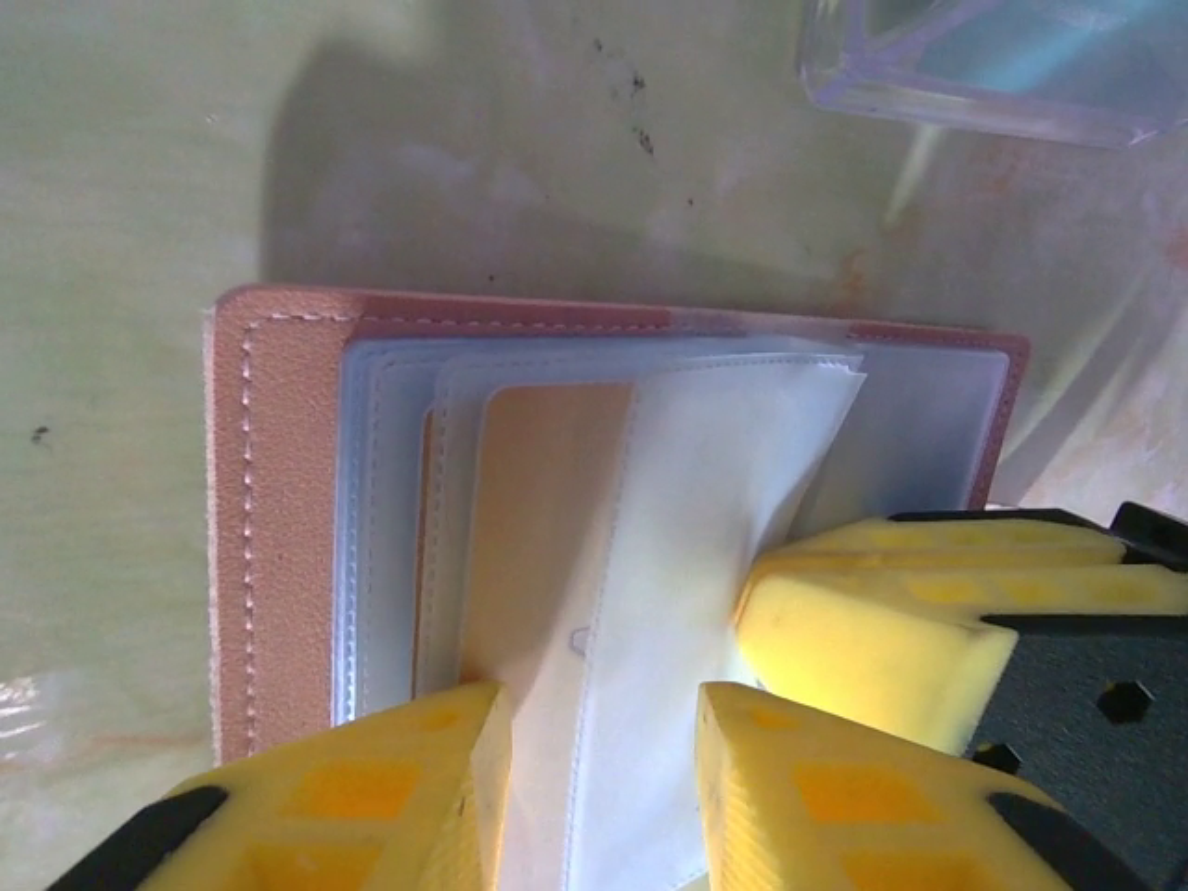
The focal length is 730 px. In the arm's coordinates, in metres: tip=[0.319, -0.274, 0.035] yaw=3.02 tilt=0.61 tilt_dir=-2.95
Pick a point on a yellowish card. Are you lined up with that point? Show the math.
Yellowish card: at (539, 539)
Spot straight below the gripper: (548, 621)
Offset right in the image: about -0.001 m
Offset up in the image: about 0.014 m
Image right, in the arm's axes = (cos(yaw), sin(yaw)) = (cos(3.02), sin(3.02)) = (-0.993, 0.121)
Image up, in the arm's axes = (-sin(yaw), cos(yaw)) = (-0.121, -0.993)
Move = offset right * image right + offset up * image up = -0.001 * (-0.993, 0.121) + 0.014 * (-0.121, -0.993) = (-0.001, -0.014) m
New position = tip + move = (0.319, -0.274) + (-0.001, -0.014) = (0.318, -0.288) m
Length of the move = sqrt((-0.001)^2 + (-0.014)^2) = 0.014 m
Lined up (within 0.02 m)? 0.014 < 0.02, so yes
